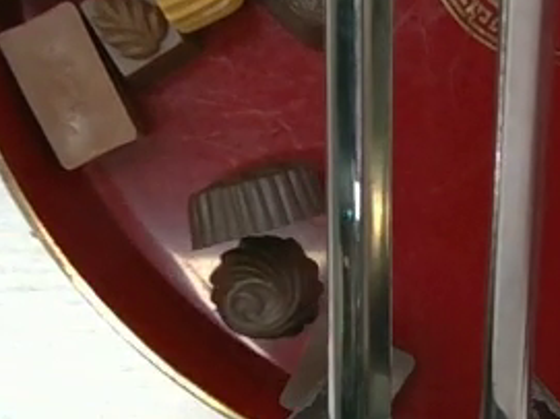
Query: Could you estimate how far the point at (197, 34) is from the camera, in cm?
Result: 24.0 centimeters.
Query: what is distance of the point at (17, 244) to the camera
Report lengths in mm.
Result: 260 millimeters.
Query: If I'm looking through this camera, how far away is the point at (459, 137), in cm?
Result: 23.8 centimeters.
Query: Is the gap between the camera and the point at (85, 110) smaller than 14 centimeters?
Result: No.
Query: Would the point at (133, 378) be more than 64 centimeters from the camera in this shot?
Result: No.
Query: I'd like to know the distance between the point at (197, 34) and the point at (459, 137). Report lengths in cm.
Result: 7.3 centimeters.
